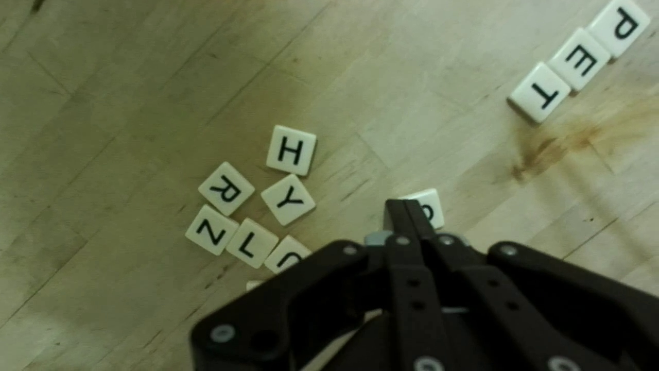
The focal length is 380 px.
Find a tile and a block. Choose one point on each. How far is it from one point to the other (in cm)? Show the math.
Tile: pixel (227, 189), depth ≈ 16.9 cm
Block: pixel (294, 142), depth ≈ 16.4 cm
Offset across the image ≈ 3.7 cm
Depth offset = 16.9 − 16.4 = 0.5 cm
Straight-line distance = √(offset across the image² + depth offset²) = √(3.7² + 0.5²) = 3.7 cm
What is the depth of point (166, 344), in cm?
19.5
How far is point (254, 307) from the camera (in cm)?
9.4
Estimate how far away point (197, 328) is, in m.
0.09
